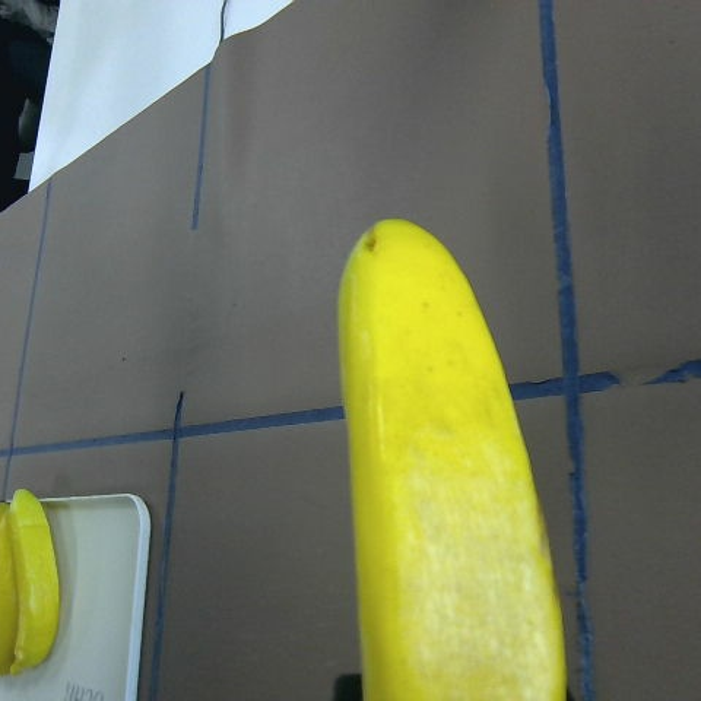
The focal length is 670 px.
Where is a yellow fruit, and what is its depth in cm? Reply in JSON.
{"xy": [454, 573], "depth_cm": 11.8}
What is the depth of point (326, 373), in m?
0.515
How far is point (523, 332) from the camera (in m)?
0.404
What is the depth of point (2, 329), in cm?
100.7
